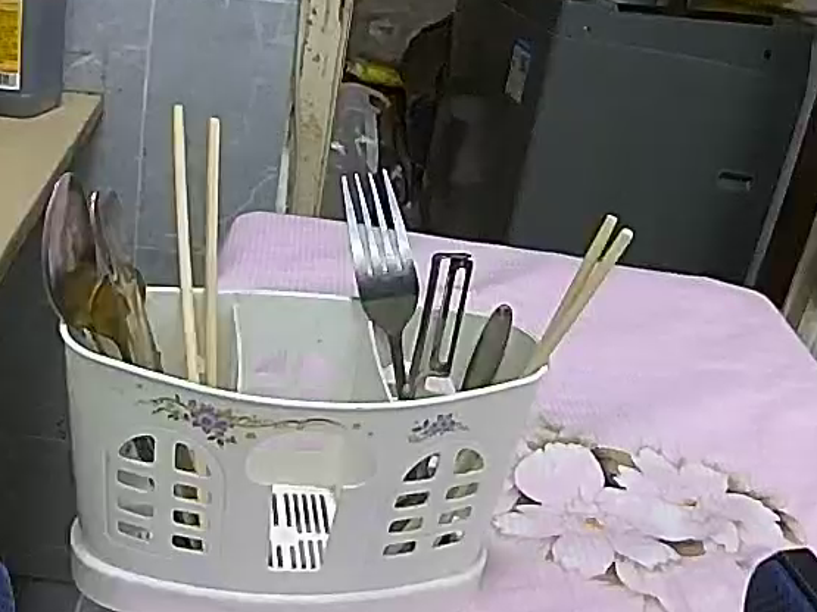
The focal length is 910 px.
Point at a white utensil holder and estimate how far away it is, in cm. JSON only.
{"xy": [301, 492], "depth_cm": 33.1}
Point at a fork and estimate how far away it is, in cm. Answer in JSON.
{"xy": [374, 246], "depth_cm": 37.2}
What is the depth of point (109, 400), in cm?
31.3
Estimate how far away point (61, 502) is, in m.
1.17
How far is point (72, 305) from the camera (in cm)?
32.1
